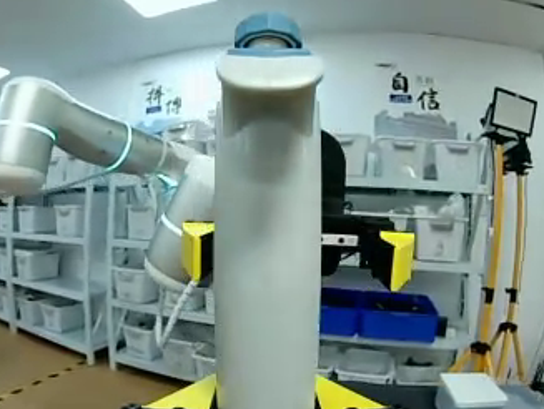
The range from the camera to point x=426, y=82 is 2.27 m.
Between point x=72, y=270 and point x=32, y=118, the distance is 3.02 m.
Measured from the camera, point x=32, y=118 is 0.44 m away.
In the real scene, point x=440, y=363 and point x=93, y=92 are separated by 3.78 m, point to point.
Point x=93, y=92 sits 3.09 m from the camera.
When point x=14, y=330 and point x=440, y=363 are compared by distance to the camera, the closer is point x=440, y=363.
The vector from point x=98, y=85 to point x=426, y=82 has a length of 2.95 m.
